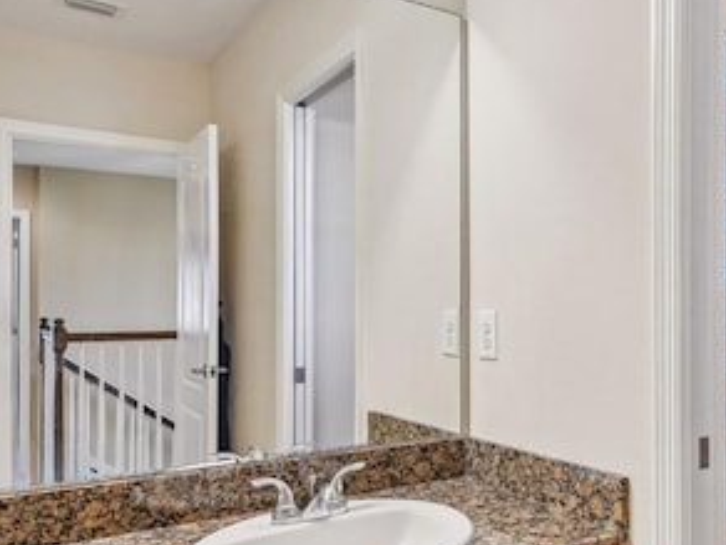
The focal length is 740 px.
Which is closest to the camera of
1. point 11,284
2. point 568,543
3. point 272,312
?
point 568,543

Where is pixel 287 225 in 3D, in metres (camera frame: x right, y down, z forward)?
(-0.16, -0.10, 1.76)

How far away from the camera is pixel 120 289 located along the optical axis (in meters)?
1.55

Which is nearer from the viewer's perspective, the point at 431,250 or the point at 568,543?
the point at 568,543

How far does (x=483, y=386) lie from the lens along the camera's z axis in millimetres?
1679

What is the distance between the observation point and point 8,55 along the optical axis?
1.48 metres

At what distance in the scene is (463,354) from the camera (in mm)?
1732

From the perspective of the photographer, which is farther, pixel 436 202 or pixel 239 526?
pixel 436 202

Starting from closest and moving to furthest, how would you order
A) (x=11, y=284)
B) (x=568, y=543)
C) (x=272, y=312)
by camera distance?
(x=568, y=543)
(x=11, y=284)
(x=272, y=312)

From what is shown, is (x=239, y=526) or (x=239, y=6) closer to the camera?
(x=239, y=526)

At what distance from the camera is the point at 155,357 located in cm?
158

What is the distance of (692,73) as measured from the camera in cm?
122

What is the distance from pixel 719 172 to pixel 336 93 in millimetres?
907

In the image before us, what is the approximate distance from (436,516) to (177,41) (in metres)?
1.08

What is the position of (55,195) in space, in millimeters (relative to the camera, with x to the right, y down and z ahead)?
(-539, -136, 1506)

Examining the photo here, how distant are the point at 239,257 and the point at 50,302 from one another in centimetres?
38

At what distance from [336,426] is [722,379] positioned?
0.86 metres

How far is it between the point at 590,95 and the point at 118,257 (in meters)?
0.96

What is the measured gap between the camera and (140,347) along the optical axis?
1573mm

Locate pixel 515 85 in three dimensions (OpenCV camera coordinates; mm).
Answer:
(341, -407, 1607)

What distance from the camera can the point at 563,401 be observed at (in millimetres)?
1439

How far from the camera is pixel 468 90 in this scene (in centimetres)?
178

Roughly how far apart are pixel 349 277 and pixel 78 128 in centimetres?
62
